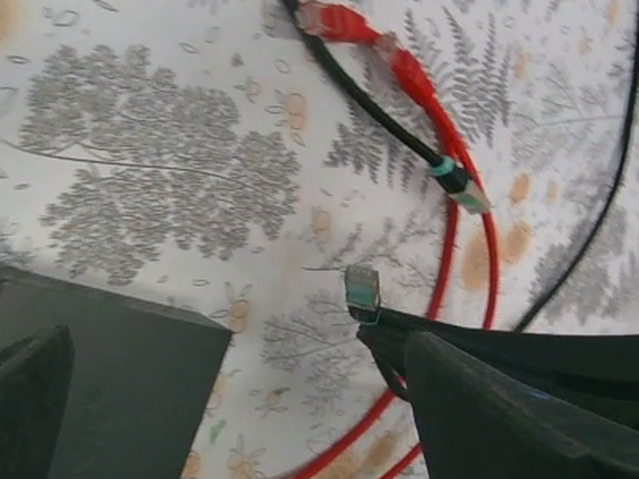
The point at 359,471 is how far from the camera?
Approximately 382 mm.
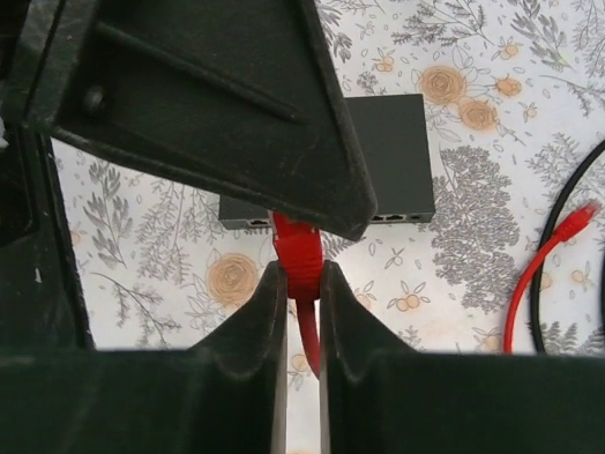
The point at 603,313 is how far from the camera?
Approximately 308 mm.
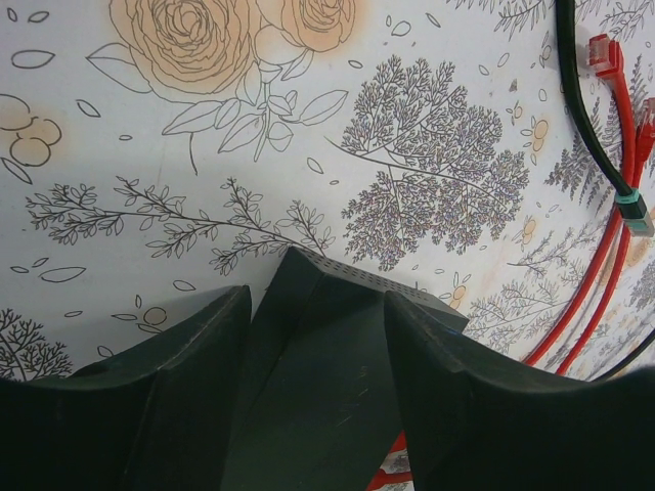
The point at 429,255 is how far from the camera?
Approximately 200 mm.
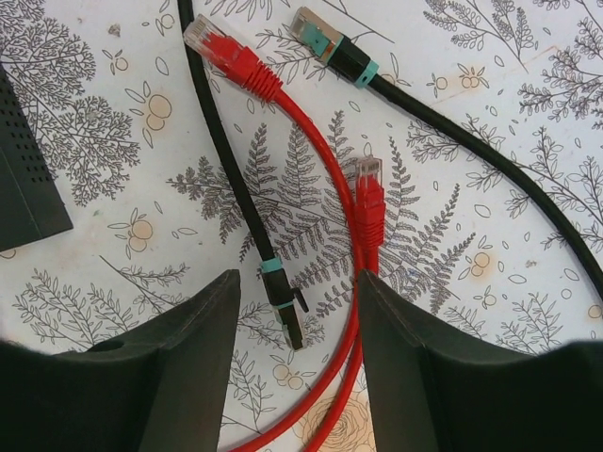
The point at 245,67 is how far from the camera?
Approximately 156 mm.
